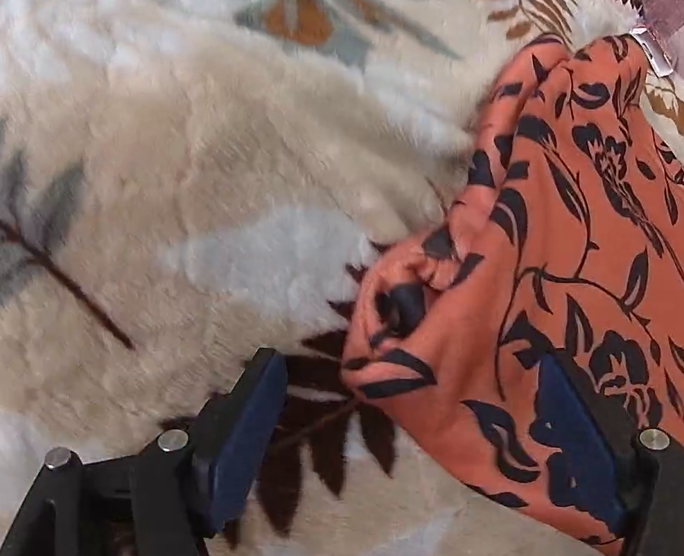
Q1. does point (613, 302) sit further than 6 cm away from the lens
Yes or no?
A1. yes

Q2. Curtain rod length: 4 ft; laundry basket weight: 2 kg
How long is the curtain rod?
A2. 4 ft

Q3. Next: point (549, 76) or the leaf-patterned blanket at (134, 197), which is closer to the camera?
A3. leaf-patterned blanket at (134, 197)

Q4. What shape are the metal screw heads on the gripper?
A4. They are round.

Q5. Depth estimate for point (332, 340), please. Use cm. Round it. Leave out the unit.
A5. 14

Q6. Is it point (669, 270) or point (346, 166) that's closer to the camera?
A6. point (346, 166)

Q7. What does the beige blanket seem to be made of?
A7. It seems to be made of soft, plush fleece.

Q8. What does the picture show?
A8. A robot gripper's two jaws are over a fluffy leaf-patterned blanket with a crumpled orange floral cloth on it.

